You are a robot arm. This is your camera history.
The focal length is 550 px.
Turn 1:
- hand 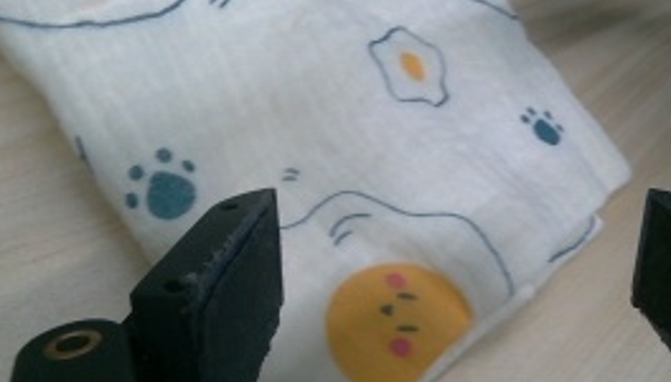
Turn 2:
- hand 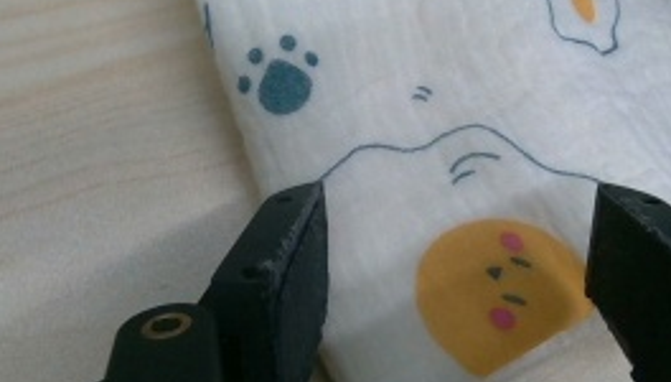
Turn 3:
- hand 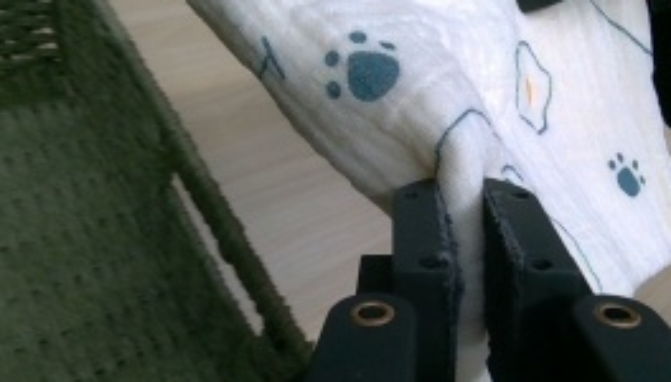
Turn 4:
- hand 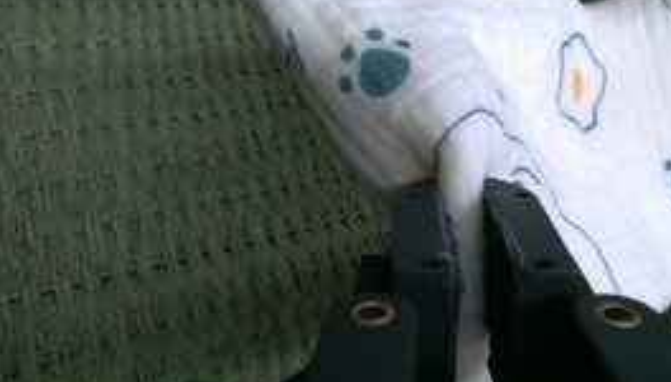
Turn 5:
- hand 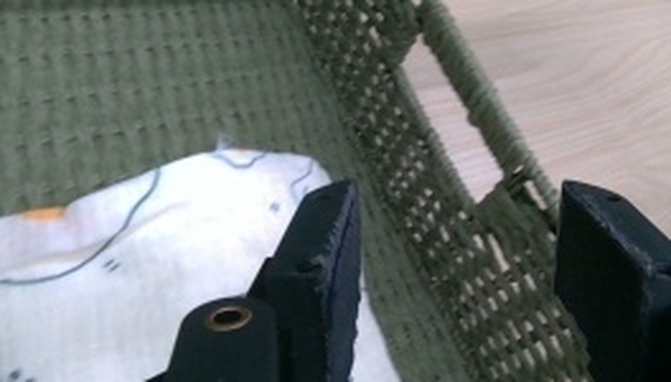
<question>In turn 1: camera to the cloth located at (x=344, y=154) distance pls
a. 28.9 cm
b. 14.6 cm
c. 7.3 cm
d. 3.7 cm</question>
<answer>b</answer>
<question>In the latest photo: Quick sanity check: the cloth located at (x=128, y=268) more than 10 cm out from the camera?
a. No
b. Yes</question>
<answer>b</answer>
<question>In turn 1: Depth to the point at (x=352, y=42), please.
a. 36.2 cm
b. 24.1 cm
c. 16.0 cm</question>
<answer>c</answer>
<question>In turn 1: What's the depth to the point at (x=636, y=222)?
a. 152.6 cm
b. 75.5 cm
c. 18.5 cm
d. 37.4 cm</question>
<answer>c</answer>
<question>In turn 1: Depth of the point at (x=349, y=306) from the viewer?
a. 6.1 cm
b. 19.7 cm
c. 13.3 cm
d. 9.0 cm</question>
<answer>c</answer>
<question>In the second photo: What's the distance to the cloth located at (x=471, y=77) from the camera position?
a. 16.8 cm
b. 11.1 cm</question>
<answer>b</answer>
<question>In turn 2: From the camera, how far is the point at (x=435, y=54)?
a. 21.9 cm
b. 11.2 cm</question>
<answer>b</answer>
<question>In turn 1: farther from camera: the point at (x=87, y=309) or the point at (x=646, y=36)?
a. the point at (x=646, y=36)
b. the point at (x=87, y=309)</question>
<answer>a</answer>
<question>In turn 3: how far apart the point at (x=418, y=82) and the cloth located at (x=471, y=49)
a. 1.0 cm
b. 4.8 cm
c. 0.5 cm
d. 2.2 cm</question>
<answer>b</answer>
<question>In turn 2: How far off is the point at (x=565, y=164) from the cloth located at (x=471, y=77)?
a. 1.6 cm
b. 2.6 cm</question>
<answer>b</answer>
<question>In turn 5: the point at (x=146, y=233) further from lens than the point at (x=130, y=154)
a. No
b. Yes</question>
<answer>a</answer>
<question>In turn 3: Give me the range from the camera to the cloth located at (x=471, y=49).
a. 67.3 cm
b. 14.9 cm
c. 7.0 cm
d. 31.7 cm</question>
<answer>b</answer>
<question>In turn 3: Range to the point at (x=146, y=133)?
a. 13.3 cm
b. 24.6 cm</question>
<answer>b</answer>
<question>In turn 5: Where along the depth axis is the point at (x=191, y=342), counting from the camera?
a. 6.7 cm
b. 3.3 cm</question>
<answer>a</answer>
